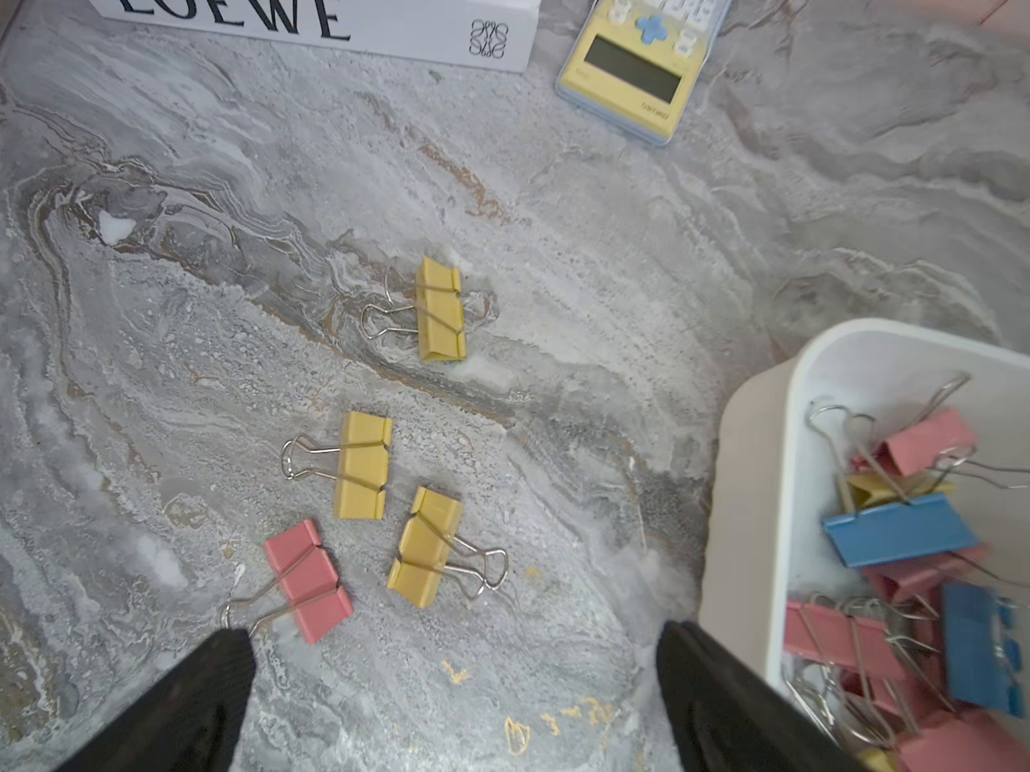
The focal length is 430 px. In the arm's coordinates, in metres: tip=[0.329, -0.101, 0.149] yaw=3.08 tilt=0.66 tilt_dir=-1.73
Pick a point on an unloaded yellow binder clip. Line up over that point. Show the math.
Unloaded yellow binder clip: at (360, 475)
Spot straight below the gripper: (436, 555)
Error right in the picture ≈ -0.038 m
Error up in the picture ≈ 0.036 m
Picture right, in the arm's axes = (cos(yaw), sin(yaw)) = (cos(3.08), sin(3.08)) = (-0.998, 0.062)
Picture up, in the arm's axes = (-sin(yaw), cos(yaw)) = (-0.062, -0.998)
Move = error right · picture right + error up · picture up = -0.038 · (-0.998, 0.062) + 0.036 · (-0.062, -0.998) = (0.036, -0.038) m
Target = tip + move = (0.329, -0.101) + (0.036, -0.038) = (0.365, -0.139) m
Length of the move = √(0.036² + (-0.038)²) = 0.052 m
Lined up to begin with (within 0.02 m)? 0.052 ≥ 0.02, so no
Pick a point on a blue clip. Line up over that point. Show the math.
Blue clip: at (892, 532)
Spot straight below the gripper: (436, 555)
Error right in the picture ≈ 0.227 m
Error up in the picture ≈ 0.010 m
Picture right, in the arm's axes = (cos(yaw), sin(yaw)) = (cos(3.08), sin(3.08)) = (-0.998, 0.062)
Picture up, in the arm's axes = (-sin(yaw), cos(yaw)) = (-0.062, -0.998)
Move = error right · picture right + error up · picture up = 0.227 · (-0.998, 0.062) + 0.010 · (-0.062, -0.998) = (-0.227, 0.004) m
Target = tip + move = (0.329, -0.101) + (-0.227, 0.004) = (0.102, -0.097) m
Length of the move = √((-0.227)² + 0.004²) = 0.227 m
Lined up to begin with (within 0.02 m)? 0.227 ≥ 0.02, so no
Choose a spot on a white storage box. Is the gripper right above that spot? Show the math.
White storage box: at (875, 365)
Spot straight below the gripper: (436, 555)
Error right in the picture ≈ 0.218 m
Error up in the picture ≈ 0.087 m
Picture right, in the arm's axes = (cos(yaw), sin(yaw)) = (cos(3.08), sin(3.08)) = (-0.998, 0.062)
Picture up, in the arm's axes = (-sin(yaw), cos(yaw)) = (-0.062, -0.998)
Move = error right · picture right + error up · picture up = 0.218 · (-0.998, 0.062) + 0.087 · (-0.062, -0.998) = (-0.223, -0.073) m
Target = tip + move = (0.329, -0.101) + (-0.223, -0.073) = (0.106, -0.174) m
Length of the move = √((-0.223)² + (-0.073)²) = 0.235 m
Lined up (within 0.02 m)? 0.235 ≥ 0.02, so no
